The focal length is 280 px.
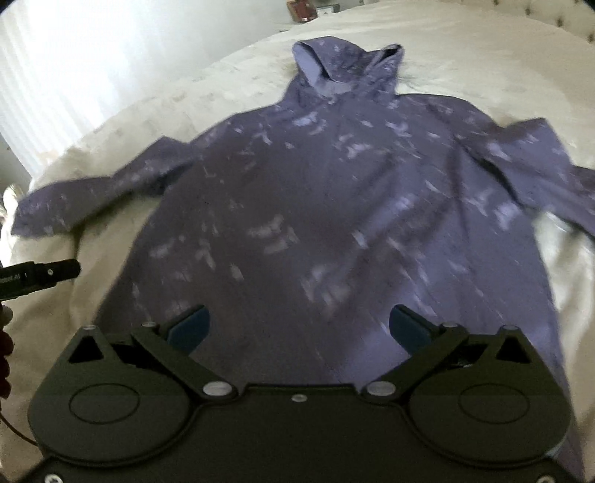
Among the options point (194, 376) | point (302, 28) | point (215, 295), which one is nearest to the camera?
point (194, 376)

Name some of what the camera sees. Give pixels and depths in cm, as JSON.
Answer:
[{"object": "purple hooded jacket", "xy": [334, 207], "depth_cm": 26.0}]

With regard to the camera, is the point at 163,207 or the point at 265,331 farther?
the point at 163,207

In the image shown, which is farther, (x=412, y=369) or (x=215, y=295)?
(x=215, y=295)

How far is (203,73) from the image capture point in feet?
2.215

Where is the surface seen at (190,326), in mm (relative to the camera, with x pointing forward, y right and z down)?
(104, -46, 31)

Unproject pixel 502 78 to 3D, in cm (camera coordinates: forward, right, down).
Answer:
(37.2, 40.3, -34.6)

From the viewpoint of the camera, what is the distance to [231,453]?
39 mm

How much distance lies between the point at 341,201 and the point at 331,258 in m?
0.067

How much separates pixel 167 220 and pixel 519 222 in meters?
0.371

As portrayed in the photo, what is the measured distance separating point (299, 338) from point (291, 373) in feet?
0.088

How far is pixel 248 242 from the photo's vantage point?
0.844 ft

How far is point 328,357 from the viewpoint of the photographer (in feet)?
0.583

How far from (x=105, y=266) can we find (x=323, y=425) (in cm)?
36.2

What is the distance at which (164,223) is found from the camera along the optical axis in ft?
0.968

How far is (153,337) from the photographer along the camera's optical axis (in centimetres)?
7.7

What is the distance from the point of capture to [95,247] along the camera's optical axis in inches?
12.81

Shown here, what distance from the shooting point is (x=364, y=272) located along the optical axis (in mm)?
210
